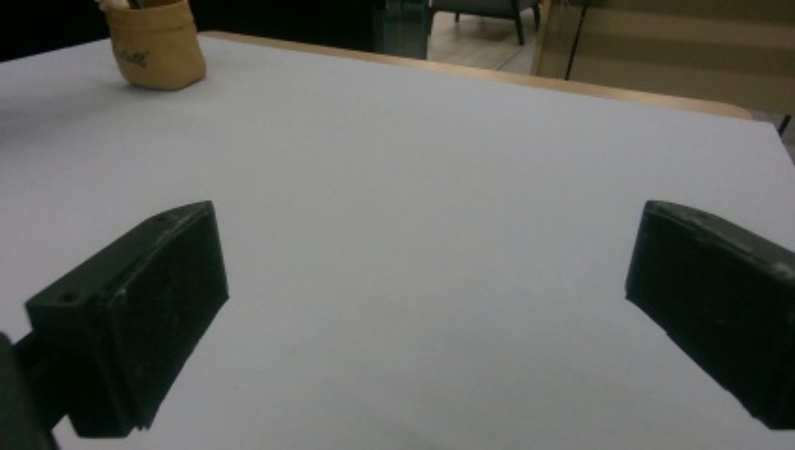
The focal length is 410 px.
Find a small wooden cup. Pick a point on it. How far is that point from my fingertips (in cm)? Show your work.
Where the fingertips would meet: at (429, 248), depth ≈ 11.2 cm
Small wooden cup: at (158, 45), depth ≈ 39.2 cm
Forward = object depth − fingertip depth = 39.2 − 11.2 = 28.0 cm
Right of the fingertips ≈ -24.0 cm
Down from the fingertips ≈ -18.0 cm
Distance = √(forward² + right² + down²) = √(28.0² + (-24.0)² + (-18.0)²) = 41.0 cm
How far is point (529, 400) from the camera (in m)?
0.15
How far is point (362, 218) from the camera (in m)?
0.24
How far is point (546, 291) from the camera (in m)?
0.20
